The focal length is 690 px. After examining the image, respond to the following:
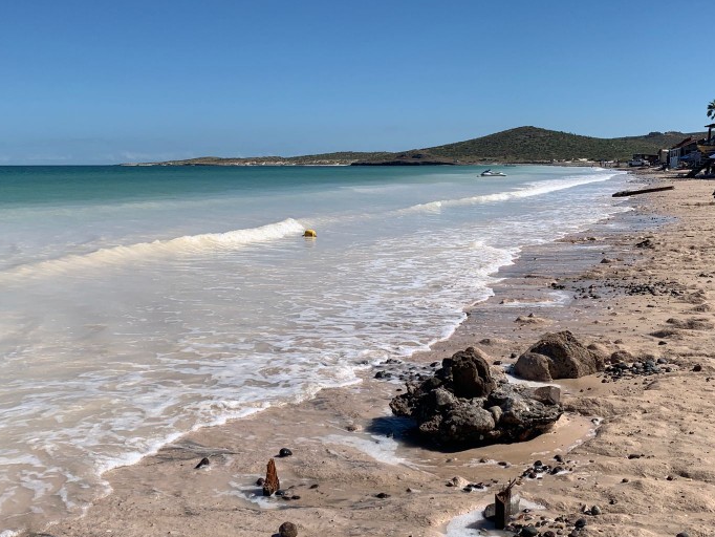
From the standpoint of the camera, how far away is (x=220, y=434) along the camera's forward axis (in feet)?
18.6

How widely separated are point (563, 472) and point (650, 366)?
2725 mm

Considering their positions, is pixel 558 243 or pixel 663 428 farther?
pixel 558 243

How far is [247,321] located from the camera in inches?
376

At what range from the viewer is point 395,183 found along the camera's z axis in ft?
243

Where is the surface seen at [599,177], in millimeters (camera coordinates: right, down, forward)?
(26087, -9786, 75184)

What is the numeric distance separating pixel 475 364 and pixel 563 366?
1.46 meters

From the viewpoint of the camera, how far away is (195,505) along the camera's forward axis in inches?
174

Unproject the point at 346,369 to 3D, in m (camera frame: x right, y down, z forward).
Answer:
(-0.12, 1.08, 7.39)

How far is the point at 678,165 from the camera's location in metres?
79.6

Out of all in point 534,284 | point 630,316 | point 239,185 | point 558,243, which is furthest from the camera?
point 239,185

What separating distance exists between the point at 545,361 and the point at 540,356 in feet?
0.23

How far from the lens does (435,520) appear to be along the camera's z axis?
4122mm

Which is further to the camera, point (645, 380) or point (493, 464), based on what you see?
point (645, 380)

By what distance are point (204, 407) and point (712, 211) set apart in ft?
76.7

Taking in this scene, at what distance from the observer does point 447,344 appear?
8.28 meters

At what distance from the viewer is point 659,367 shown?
22.8 ft

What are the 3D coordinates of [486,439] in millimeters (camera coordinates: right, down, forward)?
(995, 1318, 5338)

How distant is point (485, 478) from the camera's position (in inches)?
188

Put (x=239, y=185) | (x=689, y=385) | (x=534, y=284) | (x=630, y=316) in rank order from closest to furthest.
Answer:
(x=689, y=385) < (x=630, y=316) < (x=534, y=284) < (x=239, y=185)

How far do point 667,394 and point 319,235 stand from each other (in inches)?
670

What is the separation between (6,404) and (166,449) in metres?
1.94
